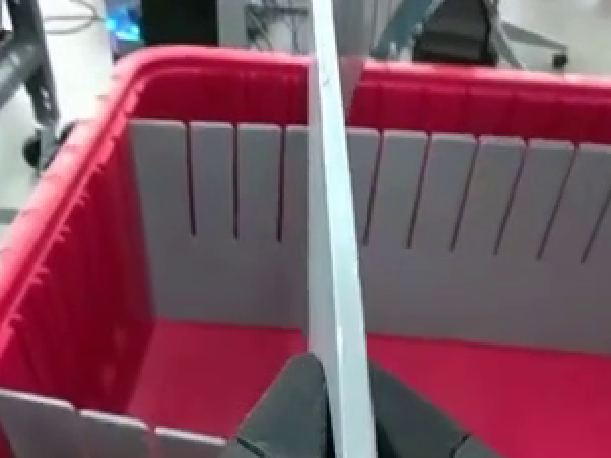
[INFO] depth of the spot at pixel (110, 242): 39.9 cm.
[INFO] the spot at pixel (471, 339) distance from lens: 51.5 cm.
[INFO] farther object (the spot at pixel (39, 278) | the spot at pixel (230, 284)): The spot at pixel (230, 284).
[INFO] the spot at pixel (195, 118) camera depth: 46.9 cm.
[INFO] camera range to the spot at pixel (386, 193): 45.4 cm.
